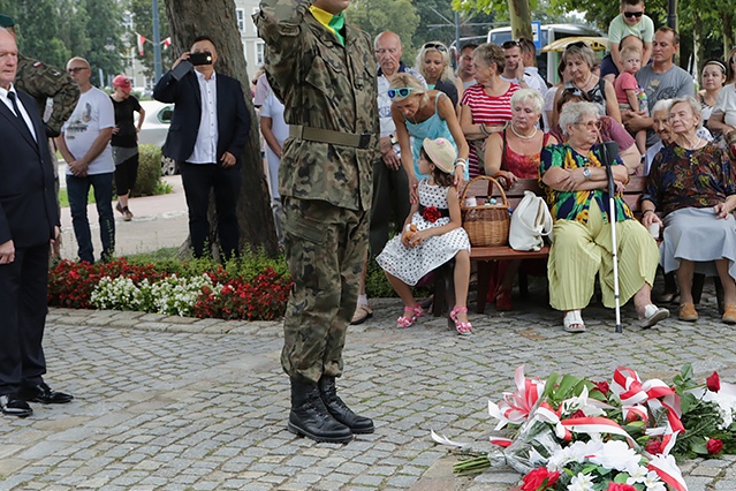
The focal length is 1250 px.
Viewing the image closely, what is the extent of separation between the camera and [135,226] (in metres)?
16.4

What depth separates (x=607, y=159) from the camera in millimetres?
8751

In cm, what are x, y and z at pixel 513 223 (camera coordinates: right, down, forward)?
(103, -16, 885)

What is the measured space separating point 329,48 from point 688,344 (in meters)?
3.39

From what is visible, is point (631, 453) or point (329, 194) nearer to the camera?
point (631, 453)

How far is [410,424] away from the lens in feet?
20.5

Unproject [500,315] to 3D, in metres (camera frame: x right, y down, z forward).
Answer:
(0.96, 0.51, 9.07)

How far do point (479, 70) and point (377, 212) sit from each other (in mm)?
1429

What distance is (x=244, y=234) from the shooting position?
11345 millimetres

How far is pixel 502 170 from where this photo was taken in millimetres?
9258

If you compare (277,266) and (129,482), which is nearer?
(129,482)

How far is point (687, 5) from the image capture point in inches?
1292

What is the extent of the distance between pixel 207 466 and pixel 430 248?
3423 millimetres

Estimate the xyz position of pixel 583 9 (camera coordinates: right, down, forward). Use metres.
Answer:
(6.17, -6.74, 35.87)

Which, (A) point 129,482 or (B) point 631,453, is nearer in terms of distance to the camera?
(B) point 631,453

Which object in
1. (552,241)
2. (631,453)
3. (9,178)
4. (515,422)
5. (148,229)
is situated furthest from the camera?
(148,229)

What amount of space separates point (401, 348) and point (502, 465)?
2.85 metres

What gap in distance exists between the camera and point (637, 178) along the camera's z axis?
929 cm

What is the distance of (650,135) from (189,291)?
4.03m

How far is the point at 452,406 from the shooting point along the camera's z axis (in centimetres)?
654

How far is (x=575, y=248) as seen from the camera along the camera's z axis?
865 centimetres

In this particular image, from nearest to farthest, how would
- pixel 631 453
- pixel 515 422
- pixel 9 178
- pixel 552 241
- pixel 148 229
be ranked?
pixel 631 453, pixel 515 422, pixel 9 178, pixel 552 241, pixel 148 229

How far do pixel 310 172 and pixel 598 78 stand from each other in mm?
4957
